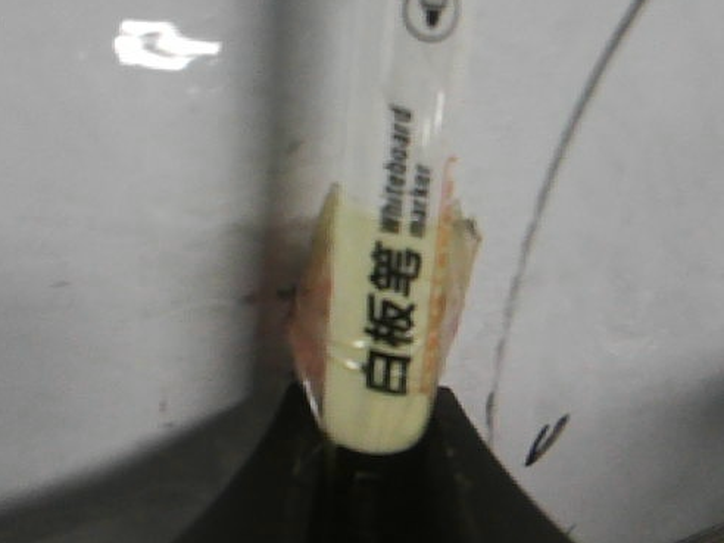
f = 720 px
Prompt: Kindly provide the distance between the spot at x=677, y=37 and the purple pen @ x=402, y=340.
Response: No purple pen visible.

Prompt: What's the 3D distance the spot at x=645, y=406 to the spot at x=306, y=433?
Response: 4.9 inches.

